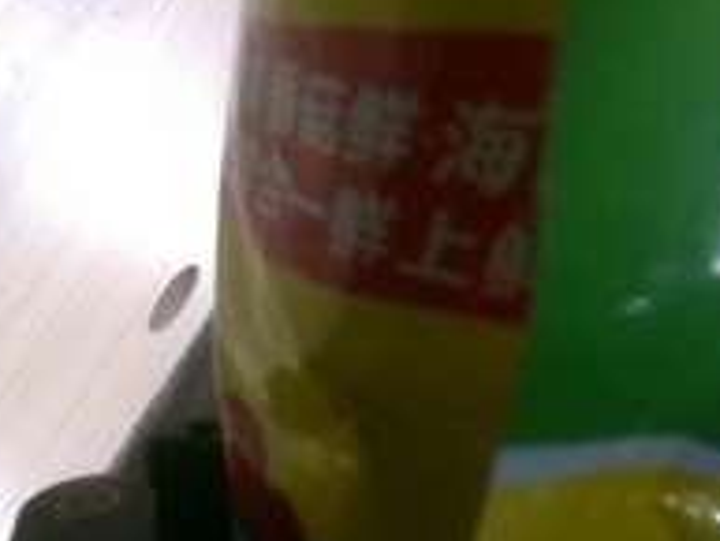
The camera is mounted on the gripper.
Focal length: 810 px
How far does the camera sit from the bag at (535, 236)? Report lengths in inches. 2.0
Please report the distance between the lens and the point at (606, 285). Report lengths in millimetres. 53
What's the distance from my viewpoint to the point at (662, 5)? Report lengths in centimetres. 4.8
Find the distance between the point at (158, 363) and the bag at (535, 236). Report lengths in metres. 0.549
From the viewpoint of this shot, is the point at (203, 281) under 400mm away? no
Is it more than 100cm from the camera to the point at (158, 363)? no
